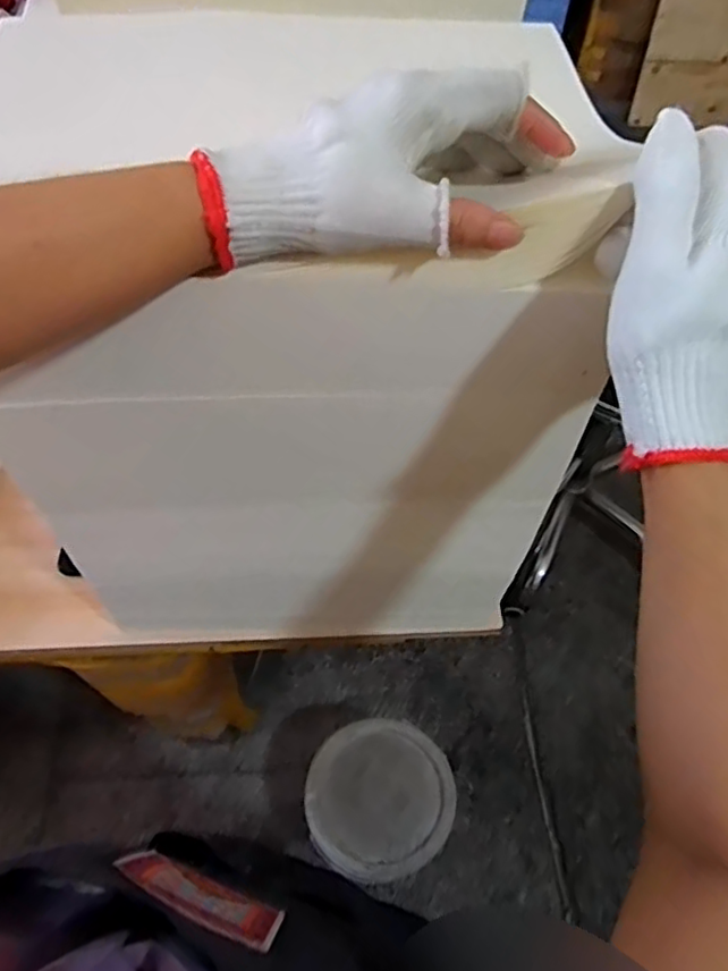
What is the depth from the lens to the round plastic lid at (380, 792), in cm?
127.2
